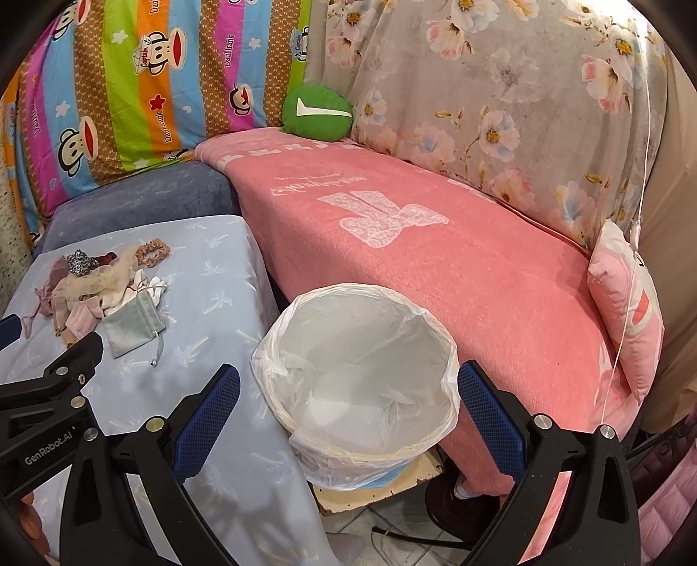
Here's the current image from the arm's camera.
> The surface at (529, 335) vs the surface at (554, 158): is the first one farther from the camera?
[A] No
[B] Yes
A
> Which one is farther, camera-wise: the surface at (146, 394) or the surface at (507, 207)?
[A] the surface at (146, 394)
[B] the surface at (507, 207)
B
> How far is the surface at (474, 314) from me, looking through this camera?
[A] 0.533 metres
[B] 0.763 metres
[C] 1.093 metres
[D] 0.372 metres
D
